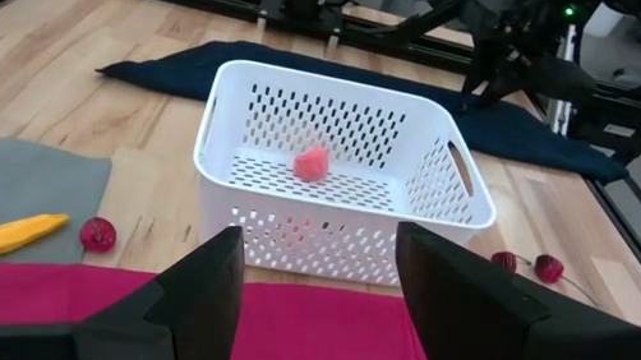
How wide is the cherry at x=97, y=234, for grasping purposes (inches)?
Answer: The width of the cherry at x=97, y=234 is 1.0 in.
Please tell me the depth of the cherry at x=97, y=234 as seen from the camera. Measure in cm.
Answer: Measured from the camera, the cherry at x=97, y=234 is 27.4 cm away.
